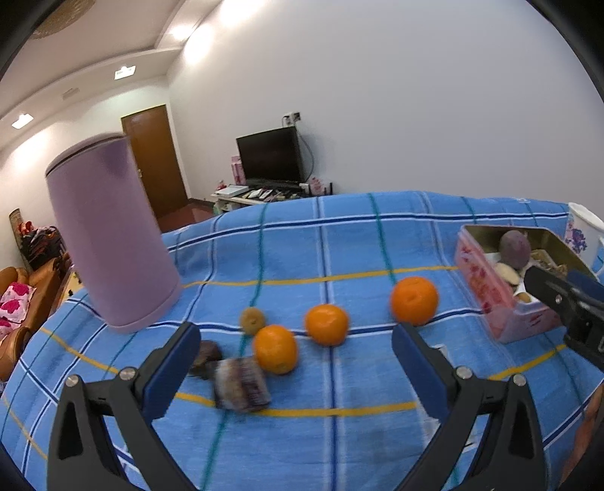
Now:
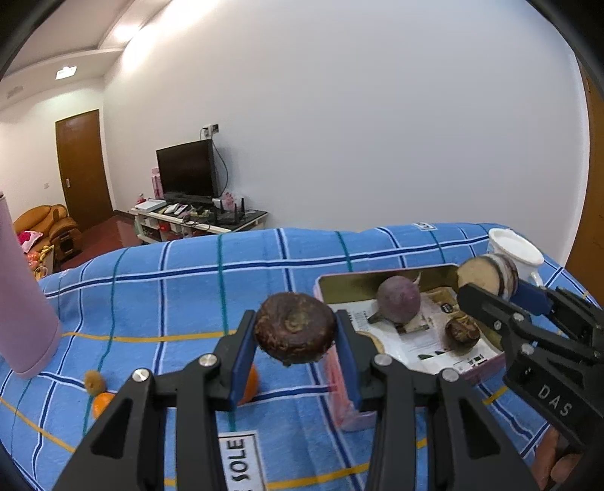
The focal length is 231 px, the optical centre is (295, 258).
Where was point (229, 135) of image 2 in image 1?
[312, 123]
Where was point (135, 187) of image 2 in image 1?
[211, 175]
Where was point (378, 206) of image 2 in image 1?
[461, 193]
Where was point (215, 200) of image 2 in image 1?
[303, 185]
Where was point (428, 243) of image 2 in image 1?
[525, 212]
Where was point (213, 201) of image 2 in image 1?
[301, 186]
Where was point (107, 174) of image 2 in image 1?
[180, 165]
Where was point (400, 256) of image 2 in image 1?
[509, 219]
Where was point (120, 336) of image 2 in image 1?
[271, 279]
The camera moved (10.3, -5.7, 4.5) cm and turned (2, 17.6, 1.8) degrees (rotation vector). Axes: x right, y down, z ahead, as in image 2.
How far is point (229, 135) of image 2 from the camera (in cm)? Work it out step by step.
Match in image 1: (312, 123)
Lens distortion: too large to triangulate
Depth ~ 143.0 cm
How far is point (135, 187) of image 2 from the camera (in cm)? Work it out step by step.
Match in image 1: (211, 175)
Lens distortion: too large to triangulate
Depth ~ 243.7 cm
